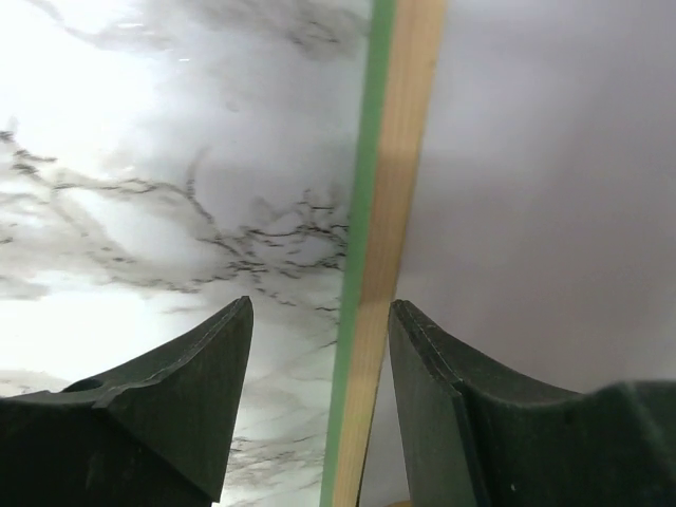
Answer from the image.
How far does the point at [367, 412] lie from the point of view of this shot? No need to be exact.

212 mm

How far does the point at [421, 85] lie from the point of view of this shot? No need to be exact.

138 mm

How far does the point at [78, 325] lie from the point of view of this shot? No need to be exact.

157 mm

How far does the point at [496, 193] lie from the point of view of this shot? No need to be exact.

176 mm

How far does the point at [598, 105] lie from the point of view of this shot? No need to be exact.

166 mm

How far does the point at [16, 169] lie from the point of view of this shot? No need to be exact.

126 mm

